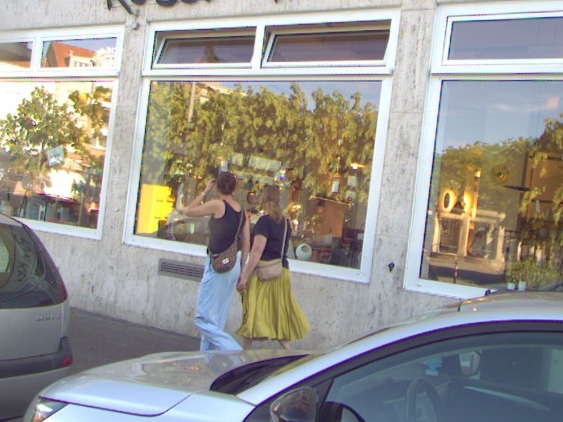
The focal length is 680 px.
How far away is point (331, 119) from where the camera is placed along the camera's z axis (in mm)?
12412

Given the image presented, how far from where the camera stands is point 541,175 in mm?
19149

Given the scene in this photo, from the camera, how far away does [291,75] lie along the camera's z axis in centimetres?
718

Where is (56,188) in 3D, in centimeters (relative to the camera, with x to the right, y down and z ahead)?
(-302, -29, 919)

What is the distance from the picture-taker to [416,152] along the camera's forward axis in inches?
253

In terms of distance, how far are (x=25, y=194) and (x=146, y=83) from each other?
8.96 ft

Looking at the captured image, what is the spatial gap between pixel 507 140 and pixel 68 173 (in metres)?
6.97

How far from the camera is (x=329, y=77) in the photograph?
7.02m

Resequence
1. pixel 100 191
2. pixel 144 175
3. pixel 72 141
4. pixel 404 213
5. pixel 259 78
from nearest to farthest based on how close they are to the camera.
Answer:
pixel 404 213 < pixel 259 78 < pixel 144 175 < pixel 100 191 < pixel 72 141

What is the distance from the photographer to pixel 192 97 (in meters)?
14.8

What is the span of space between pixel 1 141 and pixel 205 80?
4.74m

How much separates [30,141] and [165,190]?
3815 mm

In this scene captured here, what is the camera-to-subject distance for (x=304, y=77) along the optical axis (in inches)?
281

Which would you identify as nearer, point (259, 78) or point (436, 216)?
point (436, 216)

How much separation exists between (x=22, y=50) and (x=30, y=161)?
2287 mm

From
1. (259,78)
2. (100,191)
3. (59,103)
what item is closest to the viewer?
(259,78)

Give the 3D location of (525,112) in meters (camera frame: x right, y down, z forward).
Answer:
(4.00, -1.55, 11.22)

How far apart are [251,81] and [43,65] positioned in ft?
11.4

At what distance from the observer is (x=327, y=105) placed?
12.2 meters

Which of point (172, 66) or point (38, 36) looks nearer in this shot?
point (172, 66)

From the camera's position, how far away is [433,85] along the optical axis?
254 inches

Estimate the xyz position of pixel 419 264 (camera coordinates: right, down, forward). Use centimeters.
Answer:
(130, 49, 639)

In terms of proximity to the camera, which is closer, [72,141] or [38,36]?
[38,36]
